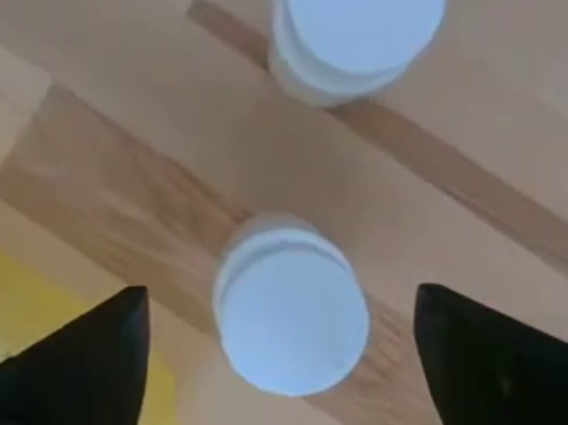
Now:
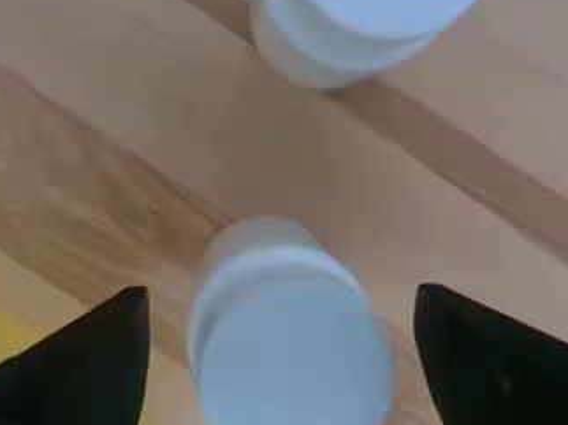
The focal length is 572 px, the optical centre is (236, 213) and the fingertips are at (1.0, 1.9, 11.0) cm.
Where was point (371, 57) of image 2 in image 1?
[355, 85]
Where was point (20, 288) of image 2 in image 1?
[76, 270]
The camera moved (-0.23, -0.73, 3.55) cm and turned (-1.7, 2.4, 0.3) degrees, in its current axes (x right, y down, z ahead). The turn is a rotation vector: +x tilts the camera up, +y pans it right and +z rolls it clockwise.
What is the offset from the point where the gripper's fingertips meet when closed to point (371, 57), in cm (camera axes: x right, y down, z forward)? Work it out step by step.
Same point in image 1: (355, 85)
Lens distortion: small
With the camera's turn undone = (355, 85) rotated by (1.7, -2.4, -0.3) degrees = (330, 68)
Parallax in x = 330 - 371 = -41 px
Pixels from centre = 330 - 236 = 94 px
Depth = (focal length * move right - pixels from centre * move ahead) / parallax = (572 * (-0.23) - 94 * 3.55) / (-41) = (-131.56 - 333.7) / (-41) = -465.26 / (-41) = 11.3 cm
Right of the camera = (x - centre x) * depth / focal length = (371 - 236) * 11.3 / 572 = 2.7 cm
Down from the camera = (y - centre y) * depth / focal length = (57 - 213) * 11.3 / 572 = -3.1 cm
Offset = (right, down, depth) - fingertips = (2.7, -3.1, 11.3) - (1.0, 1.9, 11.0) = (1.7, -5.0, 0.3) cm
Is that point where the fingertips would close? no
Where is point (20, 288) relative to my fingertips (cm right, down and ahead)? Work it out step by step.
Same point in image 1: (76, 270)
Lens distortion: small
With the camera's turn undone = (76, 270) rotated by (1.7, -2.4, -0.3) degrees = (51, 254)
Parallax in y = 254 - 288 = -34 px
Pixels from centre = 254 - 213 = 41 px
Depth = (focal length * move down - pixels from centre * move ahead) / parallax = (572 * (-0.73) - 41 * 3.55) / (-34) = (-417.56 - 145.55) / (-34) = -563.11 / (-34) = 16.6 cm
Right of the camera = (x - centre x) * depth / focal length = (20 - 236) * 16.6 / 572 = -6.3 cm
Down from the camera = (y - centre y) * depth / focal length = (288 - 213) * 16.6 / 572 = 2.2 cm
Offset = (right, down, depth) - fingertips = (-6.3, 2.2, 16.6) - (1.0, 1.9, 11.0) = (-7.3, 0.3, 5.6) cm
Is that point where the fingertips would close? no
